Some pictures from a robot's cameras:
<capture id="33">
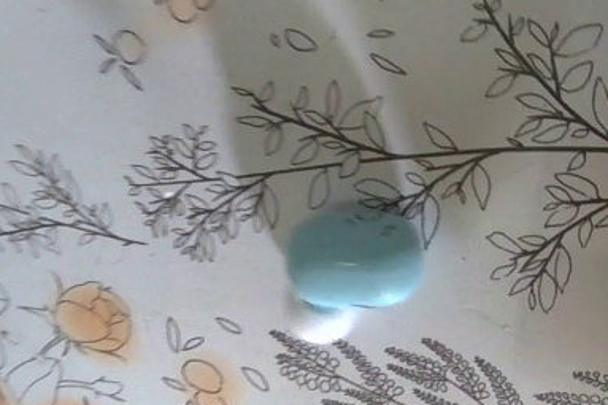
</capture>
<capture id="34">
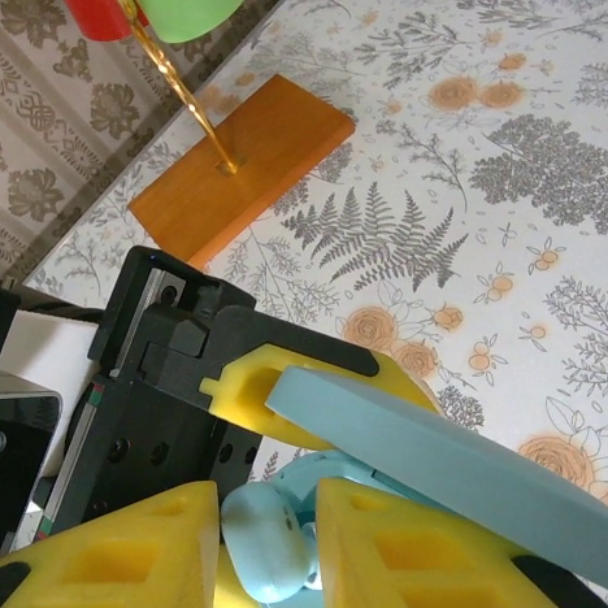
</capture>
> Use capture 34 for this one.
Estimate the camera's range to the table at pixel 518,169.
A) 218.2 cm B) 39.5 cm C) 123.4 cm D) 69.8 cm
B) 39.5 cm
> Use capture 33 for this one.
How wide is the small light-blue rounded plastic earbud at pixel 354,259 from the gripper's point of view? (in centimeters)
1.7 cm
